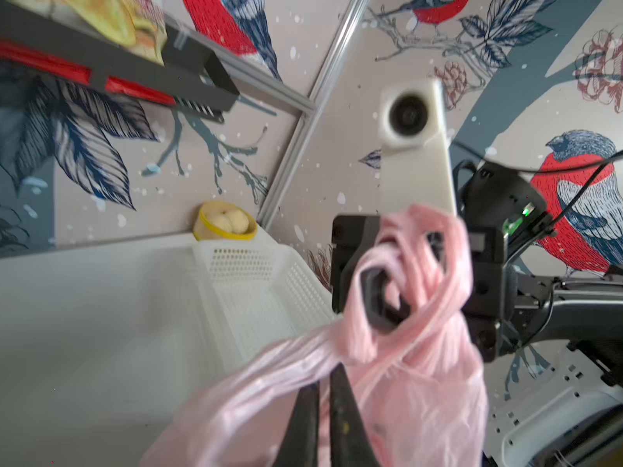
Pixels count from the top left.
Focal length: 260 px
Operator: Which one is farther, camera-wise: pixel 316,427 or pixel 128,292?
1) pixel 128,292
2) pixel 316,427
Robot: 1) pixel 128,292
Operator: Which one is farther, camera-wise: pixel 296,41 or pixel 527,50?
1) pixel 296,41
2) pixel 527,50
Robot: 1) pixel 296,41
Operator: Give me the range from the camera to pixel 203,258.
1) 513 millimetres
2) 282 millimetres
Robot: 1) 513 millimetres
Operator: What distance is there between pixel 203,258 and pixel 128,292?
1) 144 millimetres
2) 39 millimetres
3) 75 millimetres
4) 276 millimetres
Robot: 1) 144 millimetres
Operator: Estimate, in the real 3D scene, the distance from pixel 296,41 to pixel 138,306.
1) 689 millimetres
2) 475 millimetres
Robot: 1) 689 millimetres
